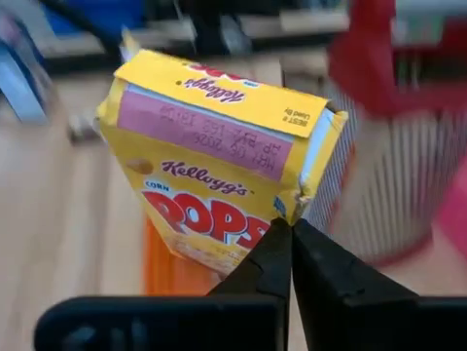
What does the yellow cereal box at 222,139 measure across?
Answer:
~80 mm
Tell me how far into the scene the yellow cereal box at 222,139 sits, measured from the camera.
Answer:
~102 mm
